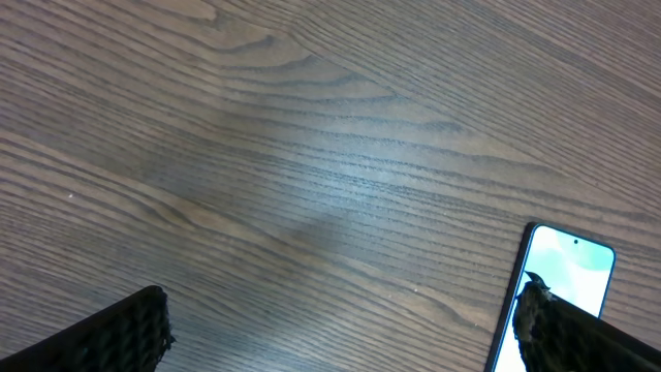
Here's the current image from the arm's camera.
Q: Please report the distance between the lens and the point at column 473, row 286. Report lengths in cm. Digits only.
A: 24.7
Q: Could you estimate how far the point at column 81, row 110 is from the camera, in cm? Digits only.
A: 20.6
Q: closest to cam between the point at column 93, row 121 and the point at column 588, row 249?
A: point at column 93, row 121
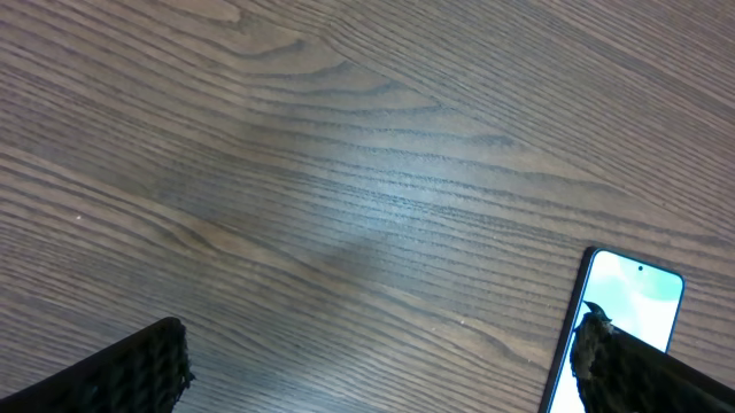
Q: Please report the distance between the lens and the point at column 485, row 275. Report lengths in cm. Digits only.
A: 24.2
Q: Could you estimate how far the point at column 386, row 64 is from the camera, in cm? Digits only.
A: 23.3
